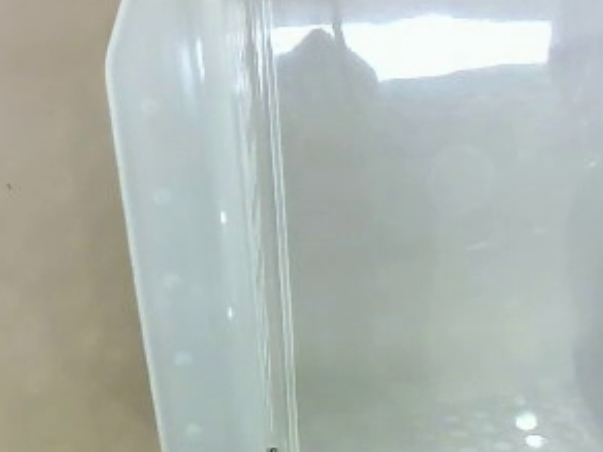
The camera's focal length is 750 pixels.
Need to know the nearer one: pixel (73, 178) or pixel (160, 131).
pixel (160, 131)
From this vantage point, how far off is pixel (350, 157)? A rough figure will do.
approx. 17 cm
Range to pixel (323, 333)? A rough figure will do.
approx. 18 cm
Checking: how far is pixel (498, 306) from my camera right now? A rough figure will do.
approx. 19 cm
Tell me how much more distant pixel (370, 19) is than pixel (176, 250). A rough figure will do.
approx. 8 cm
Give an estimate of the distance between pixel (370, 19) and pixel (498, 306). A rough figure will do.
approx. 8 cm
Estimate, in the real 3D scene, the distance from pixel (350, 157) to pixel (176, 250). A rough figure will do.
approx. 9 cm
